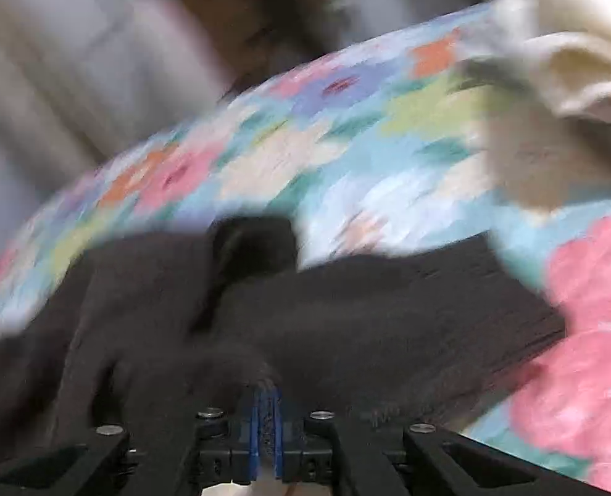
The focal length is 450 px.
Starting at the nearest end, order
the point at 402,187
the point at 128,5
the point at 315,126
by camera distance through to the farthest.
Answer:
the point at 402,187
the point at 315,126
the point at 128,5

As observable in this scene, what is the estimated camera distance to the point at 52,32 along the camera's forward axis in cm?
131.7

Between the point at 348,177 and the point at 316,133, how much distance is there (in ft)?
0.449

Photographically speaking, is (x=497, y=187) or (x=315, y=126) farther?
(x=315, y=126)

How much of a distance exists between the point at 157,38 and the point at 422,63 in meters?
0.695

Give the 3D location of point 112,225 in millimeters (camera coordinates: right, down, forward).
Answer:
(-274, -36, 617)

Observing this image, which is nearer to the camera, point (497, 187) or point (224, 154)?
point (497, 187)

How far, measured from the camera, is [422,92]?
478 mm

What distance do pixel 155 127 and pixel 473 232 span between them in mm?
1465

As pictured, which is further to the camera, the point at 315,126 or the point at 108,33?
the point at 108,33

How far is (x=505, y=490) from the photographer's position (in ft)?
0.201

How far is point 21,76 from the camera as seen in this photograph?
3.836 feet

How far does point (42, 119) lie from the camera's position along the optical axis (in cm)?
119.9

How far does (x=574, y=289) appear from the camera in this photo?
0.209 m

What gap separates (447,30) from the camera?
627 millimetres

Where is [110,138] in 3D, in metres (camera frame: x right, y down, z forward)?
(-0.638, -0.378, 1.412)

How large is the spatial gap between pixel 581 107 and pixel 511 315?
0.123 metres

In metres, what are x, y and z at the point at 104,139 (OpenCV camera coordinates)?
(-0.649, -0.371, 1.385)

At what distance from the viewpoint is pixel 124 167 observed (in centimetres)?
86.5

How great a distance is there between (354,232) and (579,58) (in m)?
0.198

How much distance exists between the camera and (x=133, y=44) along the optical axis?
4.474ft

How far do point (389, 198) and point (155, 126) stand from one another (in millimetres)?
1378

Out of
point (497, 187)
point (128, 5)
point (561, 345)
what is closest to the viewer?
point (561, 345)
